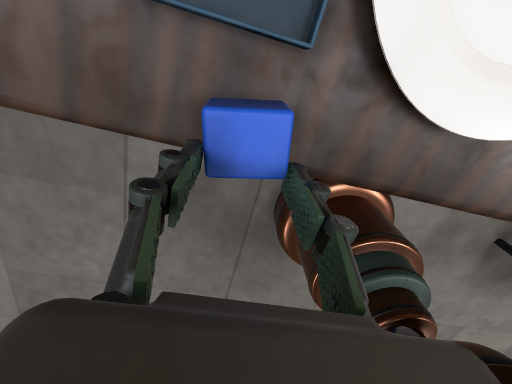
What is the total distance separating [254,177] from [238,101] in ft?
0.183

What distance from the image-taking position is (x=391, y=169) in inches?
8.93

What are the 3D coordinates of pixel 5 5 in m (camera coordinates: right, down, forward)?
(-0.161, -0.120, 0.155)

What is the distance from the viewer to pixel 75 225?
1183mm

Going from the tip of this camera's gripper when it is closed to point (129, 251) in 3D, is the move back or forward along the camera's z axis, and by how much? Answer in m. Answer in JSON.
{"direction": "back", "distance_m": 0.091}

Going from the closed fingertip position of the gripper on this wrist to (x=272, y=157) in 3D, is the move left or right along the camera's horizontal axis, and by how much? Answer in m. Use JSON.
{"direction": "right", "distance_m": 0.019}

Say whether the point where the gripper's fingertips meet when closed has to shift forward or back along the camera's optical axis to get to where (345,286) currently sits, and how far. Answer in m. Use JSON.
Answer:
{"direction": "back", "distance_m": 0.081}

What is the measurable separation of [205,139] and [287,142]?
0.055 meters

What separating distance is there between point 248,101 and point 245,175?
0.054 meters

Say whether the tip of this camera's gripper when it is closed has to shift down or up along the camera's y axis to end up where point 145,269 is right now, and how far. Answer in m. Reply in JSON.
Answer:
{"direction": "down", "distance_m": 0.033}

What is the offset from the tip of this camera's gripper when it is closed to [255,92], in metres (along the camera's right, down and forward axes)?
(0.007, -0.067, 0.018)

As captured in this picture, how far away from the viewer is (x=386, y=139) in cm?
21.2

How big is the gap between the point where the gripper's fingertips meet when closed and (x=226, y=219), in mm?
1063

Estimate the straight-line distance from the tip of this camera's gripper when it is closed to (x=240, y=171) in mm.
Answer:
5

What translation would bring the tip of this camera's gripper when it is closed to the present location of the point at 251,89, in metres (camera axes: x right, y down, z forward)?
(0.004, -0.069, 0.017)

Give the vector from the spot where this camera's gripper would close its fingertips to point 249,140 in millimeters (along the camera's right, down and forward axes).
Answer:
(3, -24, -10)

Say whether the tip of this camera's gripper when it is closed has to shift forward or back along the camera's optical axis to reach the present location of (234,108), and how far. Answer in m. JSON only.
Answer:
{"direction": "back", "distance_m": 0.018}

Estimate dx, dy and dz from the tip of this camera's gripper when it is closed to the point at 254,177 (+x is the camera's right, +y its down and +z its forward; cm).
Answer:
(0.6, 0.0, 0.4)

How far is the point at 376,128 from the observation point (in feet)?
0.679

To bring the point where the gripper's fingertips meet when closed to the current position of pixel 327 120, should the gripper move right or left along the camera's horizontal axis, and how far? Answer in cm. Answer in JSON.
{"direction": "right", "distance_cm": 6.7}
